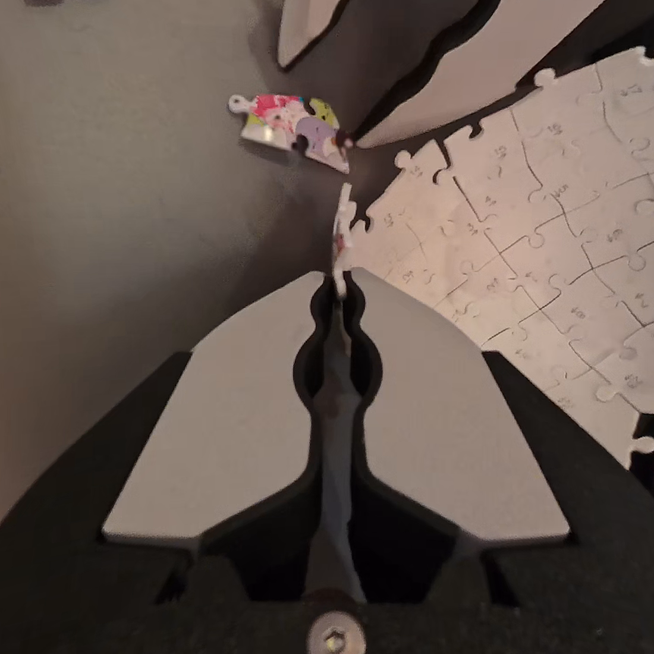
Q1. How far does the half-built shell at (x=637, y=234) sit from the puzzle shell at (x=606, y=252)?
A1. 1.1 cm.

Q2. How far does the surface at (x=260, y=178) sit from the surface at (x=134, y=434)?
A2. 10.3 cm.

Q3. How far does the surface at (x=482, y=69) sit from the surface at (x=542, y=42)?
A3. 1.8 cm.

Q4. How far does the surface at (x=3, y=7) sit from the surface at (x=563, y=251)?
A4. 18.8 cm.

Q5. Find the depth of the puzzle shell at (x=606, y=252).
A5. 16.8 cm.

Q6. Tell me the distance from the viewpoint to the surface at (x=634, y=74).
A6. 13.5 cm.

